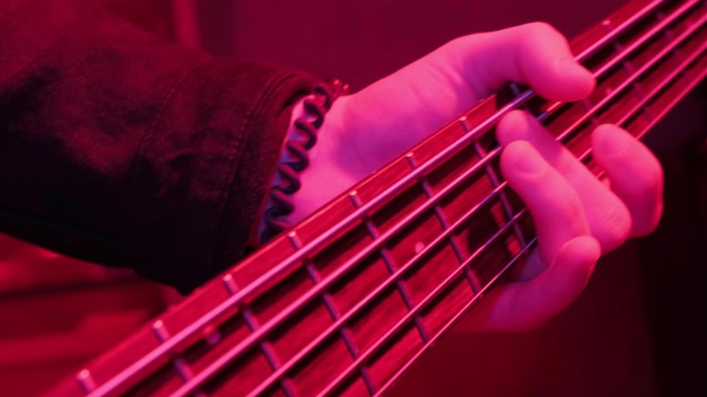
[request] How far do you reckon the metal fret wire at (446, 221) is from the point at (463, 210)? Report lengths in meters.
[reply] ~0.009 meters
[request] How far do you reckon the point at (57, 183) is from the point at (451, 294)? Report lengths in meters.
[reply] ~0.155 meters
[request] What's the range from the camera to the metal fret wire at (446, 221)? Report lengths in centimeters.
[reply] ~34.7 centimeters
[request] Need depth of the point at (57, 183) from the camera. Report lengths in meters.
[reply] ~0.379 meters
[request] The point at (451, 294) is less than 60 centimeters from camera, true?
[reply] Yes
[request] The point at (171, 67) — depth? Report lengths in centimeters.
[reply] ~39.0 centimeters
